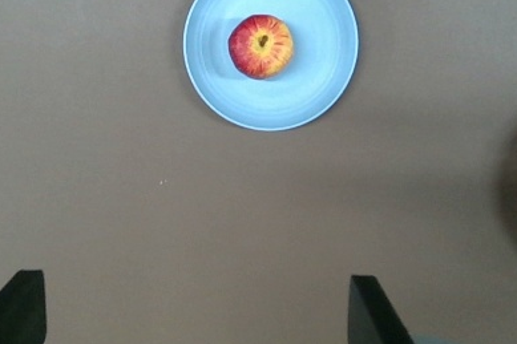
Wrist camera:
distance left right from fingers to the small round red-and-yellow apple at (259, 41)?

Something like 4.1 cm right.

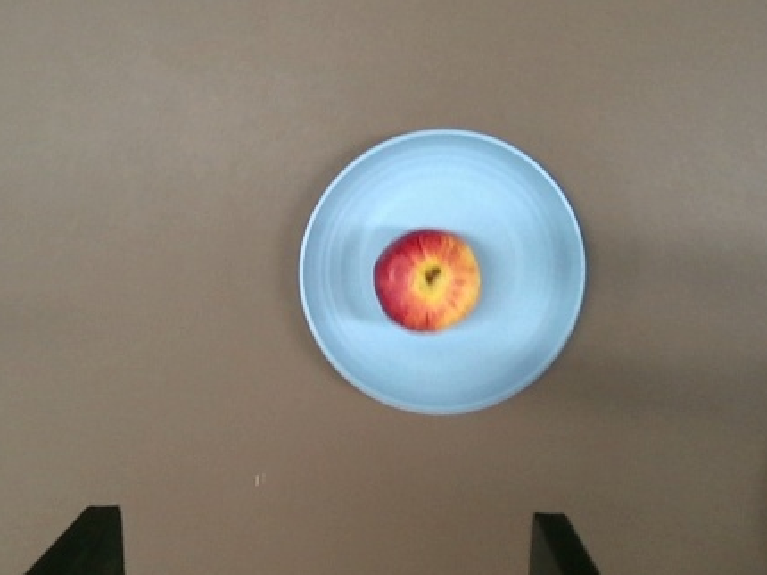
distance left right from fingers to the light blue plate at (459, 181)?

Something like 7.2 cm right.

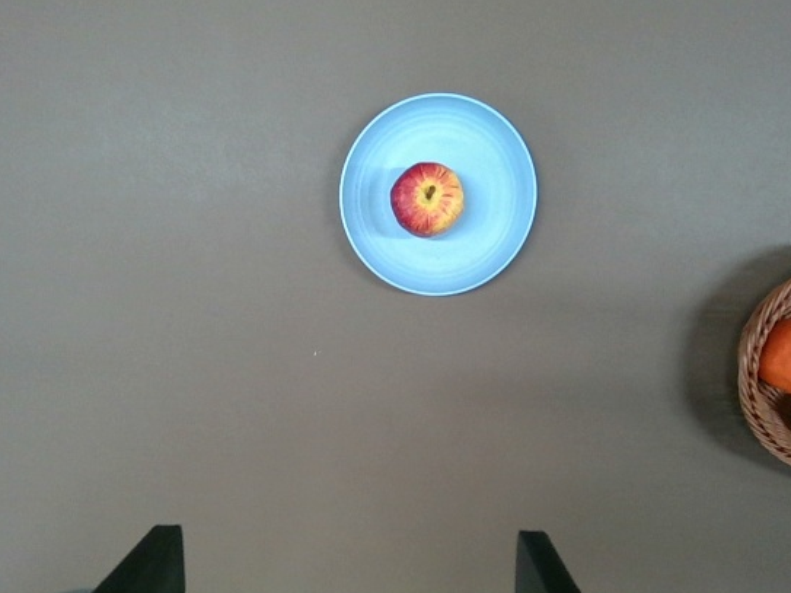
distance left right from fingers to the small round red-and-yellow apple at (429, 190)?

Something like 5.0 cm right.

